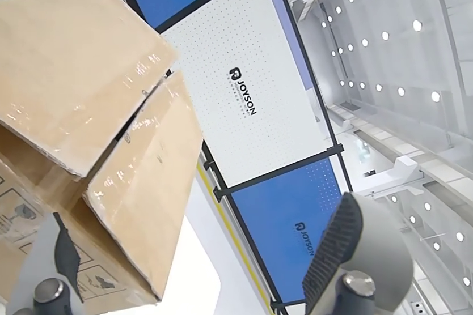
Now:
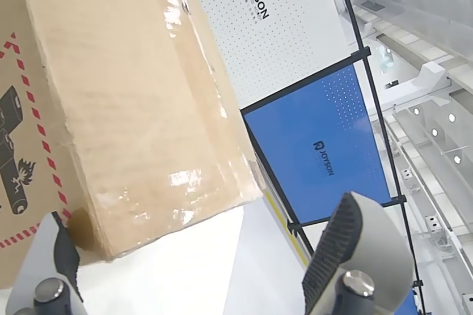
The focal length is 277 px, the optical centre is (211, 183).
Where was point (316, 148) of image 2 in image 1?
[297, 228]
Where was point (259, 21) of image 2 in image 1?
[248, 116]
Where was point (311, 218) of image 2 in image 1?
[294, 298]
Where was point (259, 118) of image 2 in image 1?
[246, 197]
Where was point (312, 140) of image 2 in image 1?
[294, 220]
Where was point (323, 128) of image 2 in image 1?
[304, 210]
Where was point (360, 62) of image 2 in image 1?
[335, 156]
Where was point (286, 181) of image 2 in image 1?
[269, 262]
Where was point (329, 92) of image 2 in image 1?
[310, 179]
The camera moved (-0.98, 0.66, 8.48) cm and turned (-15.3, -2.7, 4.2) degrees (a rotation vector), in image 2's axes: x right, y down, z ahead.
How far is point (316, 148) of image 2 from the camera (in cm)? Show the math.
Same point in image 1: (297, 228)
Lens distortion: small
With the camera's turn undone = (297, 228) rotated by (15.3, 2.7, -4.2) degrees = (312, 147)
Shift in x = 312 - 316 = -4 px, too small to triangulate
Depth: about 267.3 cm
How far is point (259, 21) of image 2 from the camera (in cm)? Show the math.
Same point in image 1: (248, 116)
Lens distortion: too large to triangulate
Depth: about 209.2 cm
